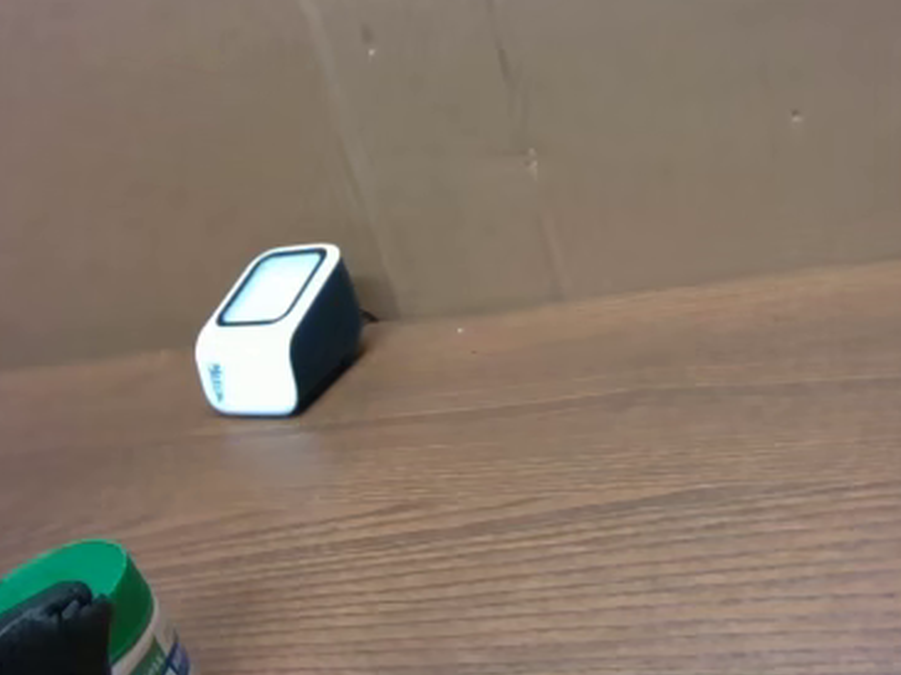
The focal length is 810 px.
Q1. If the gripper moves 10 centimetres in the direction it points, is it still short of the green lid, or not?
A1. yes

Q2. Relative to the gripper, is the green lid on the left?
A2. yes

